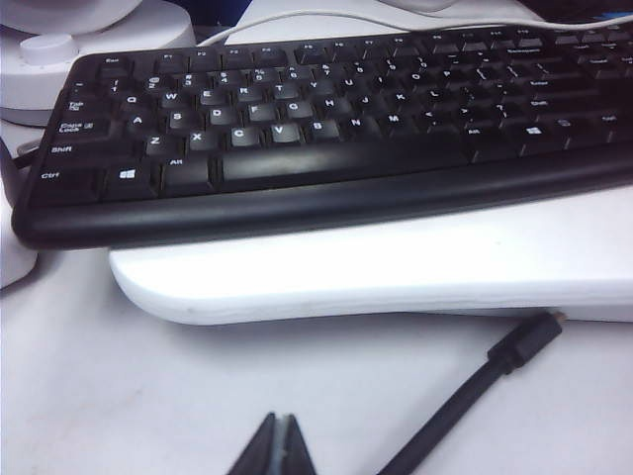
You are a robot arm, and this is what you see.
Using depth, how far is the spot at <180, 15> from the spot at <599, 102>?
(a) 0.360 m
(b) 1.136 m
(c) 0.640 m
(a)
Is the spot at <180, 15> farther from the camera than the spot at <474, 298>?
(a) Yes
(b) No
(a)
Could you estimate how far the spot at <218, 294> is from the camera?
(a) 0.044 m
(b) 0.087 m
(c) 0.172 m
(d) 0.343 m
(c)
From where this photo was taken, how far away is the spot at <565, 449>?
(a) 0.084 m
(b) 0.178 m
(b)
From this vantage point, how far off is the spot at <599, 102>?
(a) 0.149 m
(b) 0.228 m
(b)
